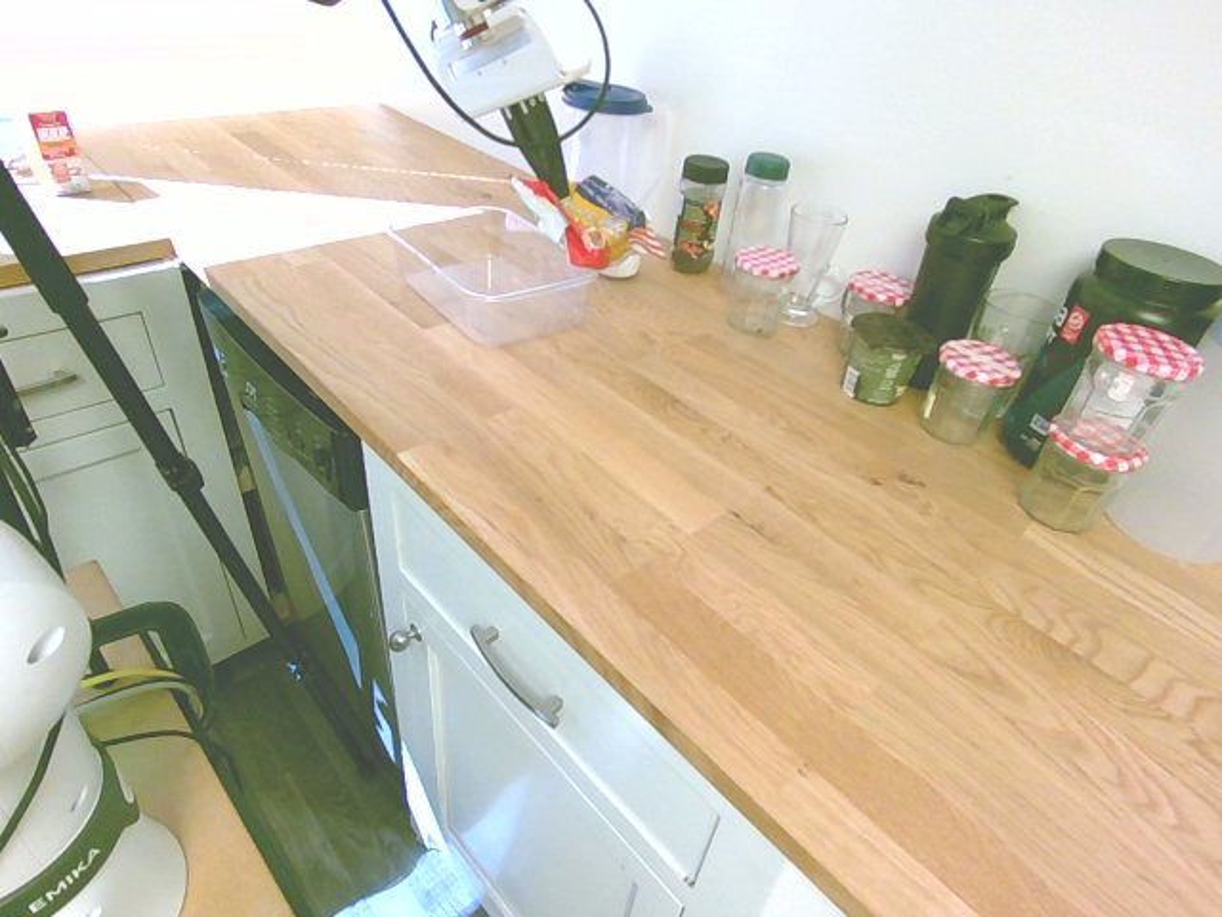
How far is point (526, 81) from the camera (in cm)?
67.5
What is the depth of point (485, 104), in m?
0.735
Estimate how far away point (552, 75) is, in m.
0.647
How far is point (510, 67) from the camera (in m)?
0.679
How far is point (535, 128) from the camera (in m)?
0.719
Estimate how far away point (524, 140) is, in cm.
74.0
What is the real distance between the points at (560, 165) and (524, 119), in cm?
5.6
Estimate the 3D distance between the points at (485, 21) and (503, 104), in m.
0.079
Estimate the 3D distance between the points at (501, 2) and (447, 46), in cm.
12.2
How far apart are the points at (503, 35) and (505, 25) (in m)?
0.019
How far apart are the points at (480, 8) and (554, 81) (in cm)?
8.5
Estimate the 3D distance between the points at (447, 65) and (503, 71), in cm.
9.0
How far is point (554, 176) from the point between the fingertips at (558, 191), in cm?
2.0
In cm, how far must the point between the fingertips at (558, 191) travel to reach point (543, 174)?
2.5
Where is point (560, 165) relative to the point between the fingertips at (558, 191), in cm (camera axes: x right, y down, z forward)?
0.3, -2.1, -1.8
